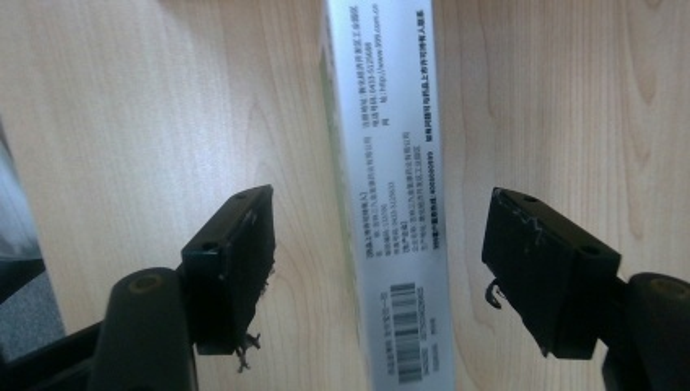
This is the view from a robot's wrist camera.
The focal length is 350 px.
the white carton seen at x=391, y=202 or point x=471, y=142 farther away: point x=471, y=142
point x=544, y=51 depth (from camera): 186 millimeters
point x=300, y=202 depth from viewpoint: 194 millimeters
